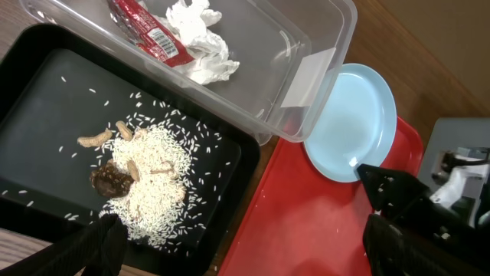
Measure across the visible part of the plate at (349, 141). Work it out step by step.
Real size ≈ 19.5 cm
Edge pixels: (330, 178), (381, 76)
Apparent size = √((381 − 330)² + (178 − 76)²) = 114 px
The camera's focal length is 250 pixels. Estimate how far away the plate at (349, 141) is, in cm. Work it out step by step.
Distance = focal length × real size / apparent size = 250 × 19.5 / 114 = 42.8 cm
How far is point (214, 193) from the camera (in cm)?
33.2
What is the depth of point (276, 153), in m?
0.367
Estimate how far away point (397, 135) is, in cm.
46.5
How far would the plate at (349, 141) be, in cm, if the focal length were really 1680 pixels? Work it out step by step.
Distance = focal length × real size / apparent size = 1680 × 19.5 / 114 = 287.4 cm
